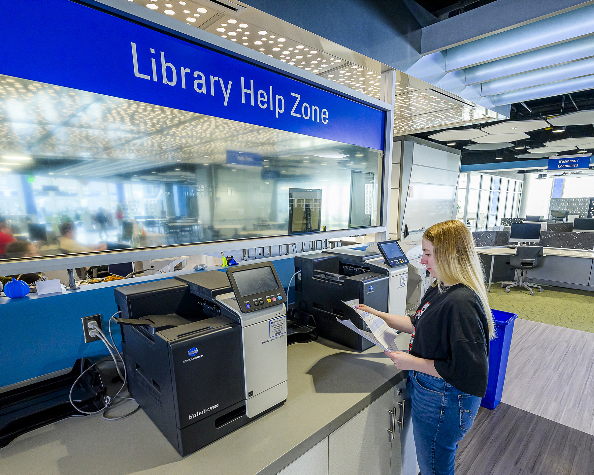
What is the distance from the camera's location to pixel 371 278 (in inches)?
60.7

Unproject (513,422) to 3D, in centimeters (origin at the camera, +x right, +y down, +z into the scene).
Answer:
(166, 142, 228)

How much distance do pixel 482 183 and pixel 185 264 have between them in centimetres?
1120

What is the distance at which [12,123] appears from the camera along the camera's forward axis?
3.50 ft

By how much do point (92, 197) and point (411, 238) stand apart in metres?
7.30

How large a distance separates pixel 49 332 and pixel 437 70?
3542 mm

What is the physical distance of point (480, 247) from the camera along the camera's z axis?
6.32m

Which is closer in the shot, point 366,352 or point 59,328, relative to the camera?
point 59,328

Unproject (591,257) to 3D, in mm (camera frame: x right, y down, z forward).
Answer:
(5501, 373, 5535)

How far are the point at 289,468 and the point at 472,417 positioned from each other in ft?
2.48

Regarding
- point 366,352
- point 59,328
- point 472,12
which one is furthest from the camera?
point 472,12

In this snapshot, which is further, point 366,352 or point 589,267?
point 589,267

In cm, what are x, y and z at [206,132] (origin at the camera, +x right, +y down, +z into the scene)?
(-49, -57, 159)

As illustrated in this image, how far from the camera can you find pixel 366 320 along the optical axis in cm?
135

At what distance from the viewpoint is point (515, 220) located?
7117 millimetres

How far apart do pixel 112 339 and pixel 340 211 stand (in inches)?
67.5

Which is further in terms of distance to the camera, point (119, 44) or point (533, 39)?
point (533, 39)

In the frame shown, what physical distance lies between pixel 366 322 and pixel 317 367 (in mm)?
315

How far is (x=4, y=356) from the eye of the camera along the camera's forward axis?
108 centimetres

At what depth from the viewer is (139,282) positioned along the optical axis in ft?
4.60

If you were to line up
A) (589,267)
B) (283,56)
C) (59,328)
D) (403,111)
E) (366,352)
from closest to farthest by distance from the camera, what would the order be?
(59,328) < (366,352) < (283,56) < (403,111) < (589,267)

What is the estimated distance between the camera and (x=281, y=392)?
3.58 ft

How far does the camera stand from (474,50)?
2.76 m
